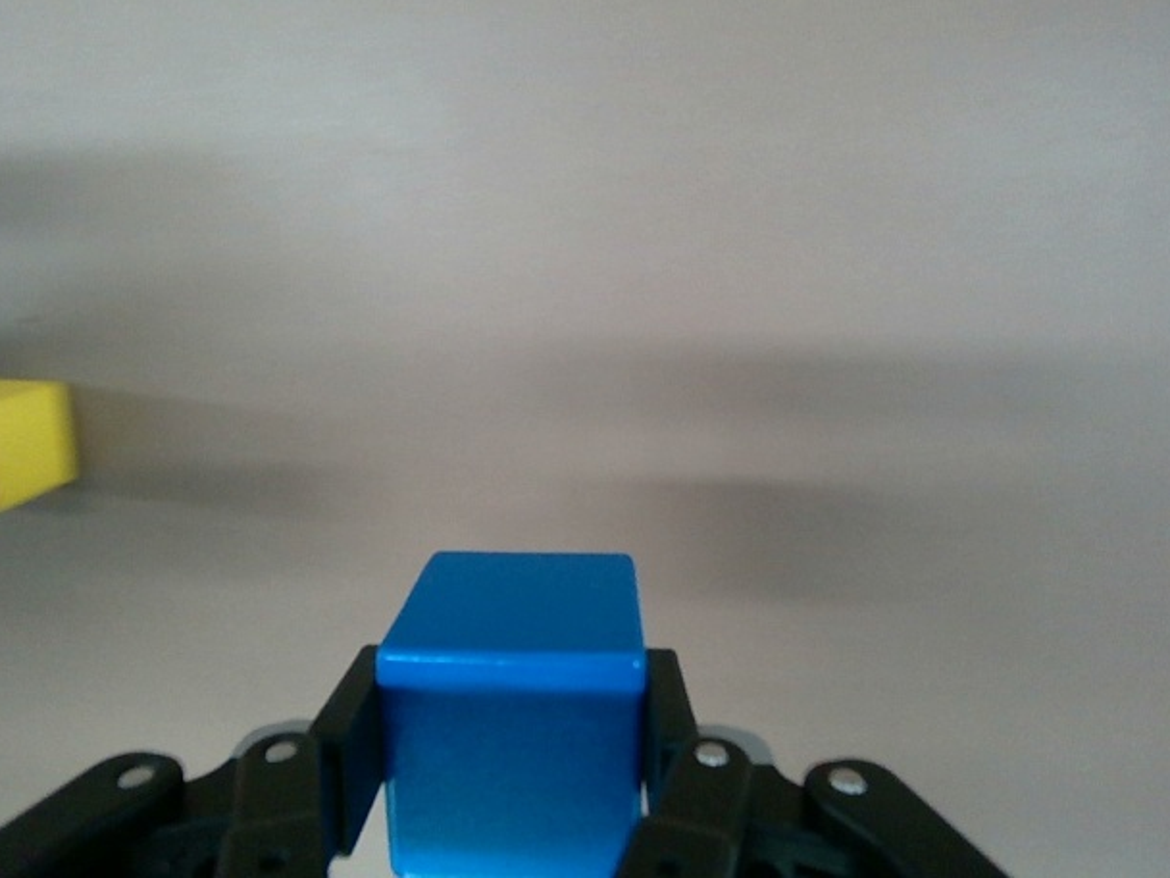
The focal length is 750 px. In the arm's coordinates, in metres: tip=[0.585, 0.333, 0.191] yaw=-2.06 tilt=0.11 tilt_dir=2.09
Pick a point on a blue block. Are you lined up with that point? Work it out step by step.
Blue block: pixel (512, 707)
Going straight down, the gripper lands at: (523, 690)
Gap right in the image ≈ 0.001 m
Gap up in the image ≈ 0.012 m (as if seen from straight overhead; perspective puts the point's pixel below the landing spot)
Image right, in the arm's axes = (cos(yaw), sin(yaw)) = (cos(-2.06), sin(-2.06)) = (-0.470, -0.883)
Image up, in the arm's axes = (-sin(yaw), cos(yaw)) = (0.883, -0.470)
Move = gap right × image right + gap up × image up = 0.001 × (-0.470, -0.883) + 0.012 × (0.883, -0.470) = (0.010, -0.007) m
Goal = tip + move = (0.585, 0.333) + (0.010, -0.007) = (0.595, 0.326) m
Distance to move = √(0.010² + (-0.007)²) = 0.012 m
Lined up (within 0.02 m)? 0.012 < 0.02, so yes
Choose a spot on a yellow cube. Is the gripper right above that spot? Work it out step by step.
Yellow cube: pixel (27, 445)
Going straight down, the gripper lands at: (523, 690)
Gap right in the image ≈ -0.243 m
Gap up in the image ≈ 0.016 m
Image right, in the arm's axes = (cos(yaw), sin(yaw)) = (cos(-2.06), sin(-2.06)) = (-0.470, -0.883)
Image up, in the arm's axes = (-sin(yaw), cos(yaw)) = (0.883, -0.470)
Move = gap right × image right + gap up × image up = -0.243 × (-0.470, -0.883) + 0.016 × (0.883, -0.470) = (0.128, 0.207) m
Goal = tip + move = (0.585, 0.333) + (0.128, 0.207) = (0.713, 0.540) m
Distance to move = √(0.128² + 0.207²) = 0.243 m
Lined up (within 0.02 m)? 0.243 ≥ 0.02, so no
